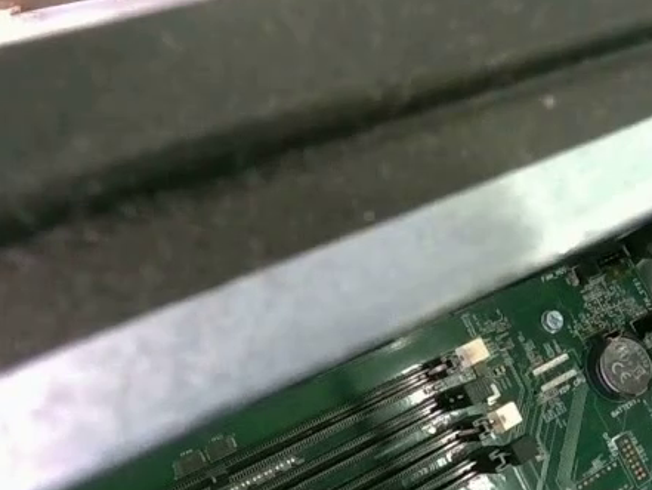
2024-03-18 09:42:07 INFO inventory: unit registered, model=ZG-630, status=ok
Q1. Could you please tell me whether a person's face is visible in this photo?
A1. No, there is no person's face visible in the photo.

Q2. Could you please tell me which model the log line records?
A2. The log line records the model as ZG-630.

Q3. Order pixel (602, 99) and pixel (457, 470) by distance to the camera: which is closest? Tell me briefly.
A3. Pixel (602, 99) is closest.

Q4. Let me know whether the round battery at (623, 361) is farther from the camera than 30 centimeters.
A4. No.

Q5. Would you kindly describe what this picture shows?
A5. The picture shows a blurry dark and silvery bar crossing in front of a green circuit board that has long memory slots and a round coin battery.

